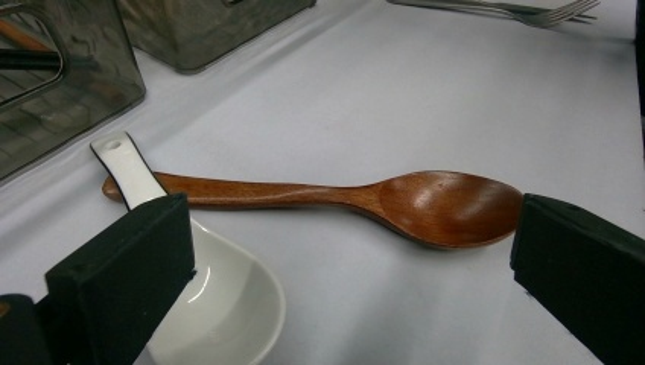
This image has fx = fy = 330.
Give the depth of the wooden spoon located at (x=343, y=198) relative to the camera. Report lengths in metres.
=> 0.147 m.
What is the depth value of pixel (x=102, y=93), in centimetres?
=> 16.1 cm.
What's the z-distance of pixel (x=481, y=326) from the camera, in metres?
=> 0.130 m.
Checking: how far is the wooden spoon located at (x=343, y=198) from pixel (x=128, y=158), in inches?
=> 3.8 in.
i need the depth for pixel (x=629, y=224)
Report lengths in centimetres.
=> 17.3 cm.
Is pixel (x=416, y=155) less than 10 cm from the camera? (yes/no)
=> No.
